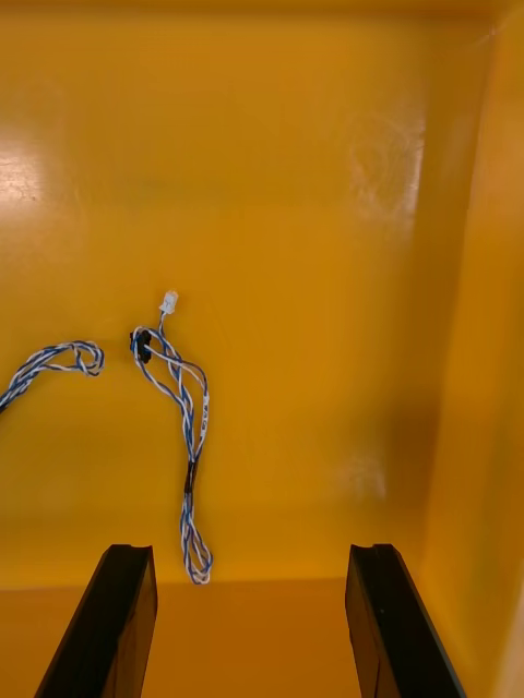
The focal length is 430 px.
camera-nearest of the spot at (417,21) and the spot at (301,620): The spot at (417,21).
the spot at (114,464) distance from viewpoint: 21.1 cm.
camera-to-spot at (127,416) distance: 20.4 cm.
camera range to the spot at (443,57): 17.0 cm.
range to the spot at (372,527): 23.0 cm.
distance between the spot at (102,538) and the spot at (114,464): 4.5 cm.
